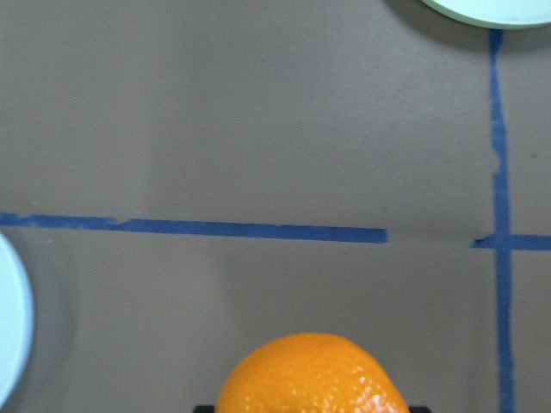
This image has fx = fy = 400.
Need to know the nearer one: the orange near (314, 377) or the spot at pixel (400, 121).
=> the orange near (314, 377)
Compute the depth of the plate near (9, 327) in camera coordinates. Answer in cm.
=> 28.8 centimeters
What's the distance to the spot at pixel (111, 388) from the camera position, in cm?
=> 28.1 centimeters
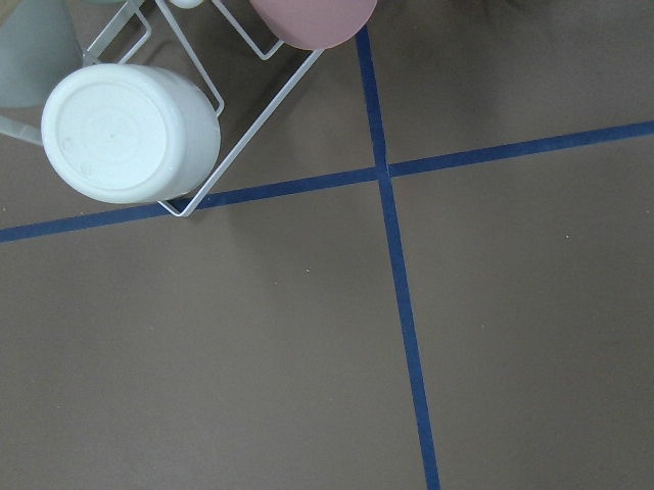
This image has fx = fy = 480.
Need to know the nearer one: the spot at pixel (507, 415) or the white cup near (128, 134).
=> the white cup near (128, 134)
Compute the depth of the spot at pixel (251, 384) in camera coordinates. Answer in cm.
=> 36.1 centimeters
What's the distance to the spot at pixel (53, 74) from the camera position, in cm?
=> 26.0 centimeters
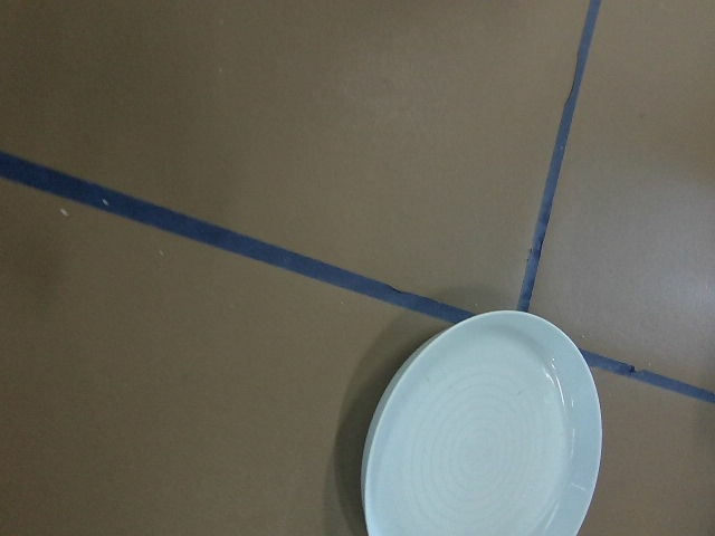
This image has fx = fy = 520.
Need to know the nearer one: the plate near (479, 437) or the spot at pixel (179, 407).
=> the spot at pixel (179, 407)
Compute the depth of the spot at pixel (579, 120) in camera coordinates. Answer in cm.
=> 36.4 centimeters
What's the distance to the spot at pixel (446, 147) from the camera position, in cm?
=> 31.2 centimeters
